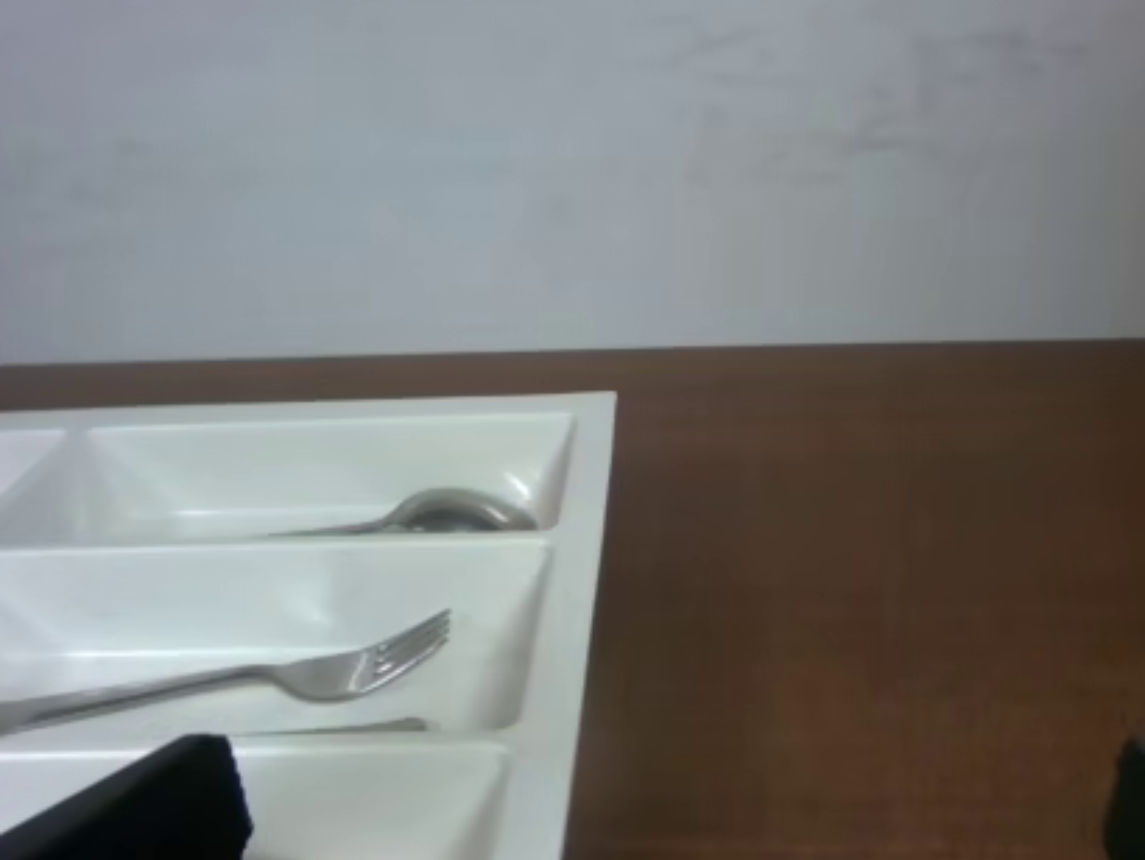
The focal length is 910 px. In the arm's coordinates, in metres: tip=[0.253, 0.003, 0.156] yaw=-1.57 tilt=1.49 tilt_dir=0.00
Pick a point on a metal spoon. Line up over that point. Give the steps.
Metal spoon: pixel (445, 509)
Spot straight below the gripper: below the picture
Error right in the picture: about -0.112 m
Error up in the picture: about 0.294 m
Picture right, in the arm's axes = (cos(yaw), sin(yaw)) = (cos(-1.57), sin(-1.57)) = (0.001, -1.000)
Picture up, in the arm's axes = (-sin(yaw), cos(yaw)) = (1.000, 0.001)
Move = error right * picture right + error up * picture up = -0.112 * (0.001, -1.000) + 0.294 * (1.000, 0.001) = (0.294, 0.112) m
Target = tip + move = (0.253, 0.003) + (0.294, 0.112) = (0.547, 0.115) m
Distance to move = sqrt(0.294^2 + 0.112^2) = 0.315 m
Lined up before the move (within 0.02 m)? 0.315 >= 0.02, so no
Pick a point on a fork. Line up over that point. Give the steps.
Fork: pixel (333, 677)
Spot straight below the gripper: below the picture
Error right in the picture: about -0.133 m
Error up in the picture: about 0.191 m
Picture right, in the arm's axes = (cos(yaw), sin(yaw)) = (cos(-1.57), sin(-1.57)) = (0.001, -1.000)
Picture up, in the arm's axes = (-sin(yaw), cos(yaw)) = (1.000, 0.001)
Move = error right * picture right + error up * picture up = -0.133 * (0.001, -1.000) + 0.191 * (1.000, 0.001) = (0.191, 0.133) m
Target = tip + move = (0.253, 0.003) + (0.191, 0.133) = (0.444, 0.136) m
Distance to move = sqrt(0.191^2 + 0.133^2) = 0.233 m
Lined up before the move (within 0.02 m)? 0.233 >= 0.02, so no
